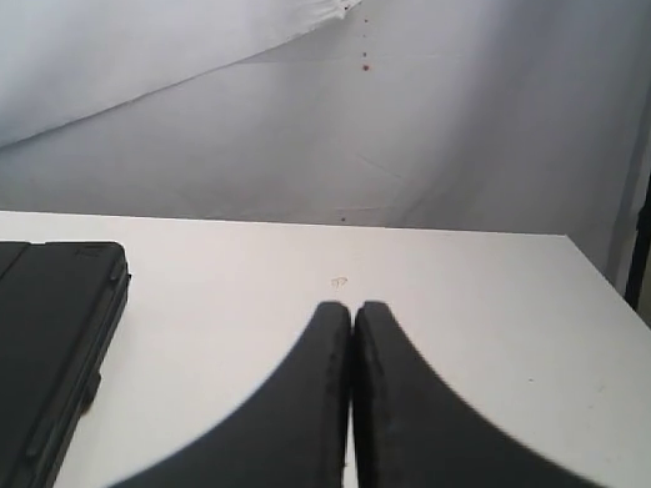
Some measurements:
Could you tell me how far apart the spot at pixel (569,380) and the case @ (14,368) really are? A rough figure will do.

I'd say 39 cm.

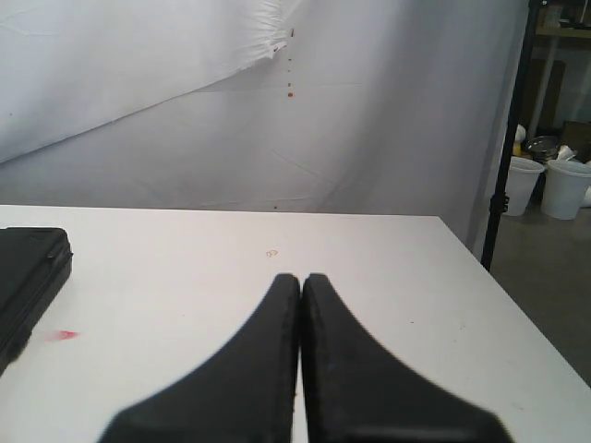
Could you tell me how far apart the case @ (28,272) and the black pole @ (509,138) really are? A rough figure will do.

I'd say 91 cm.

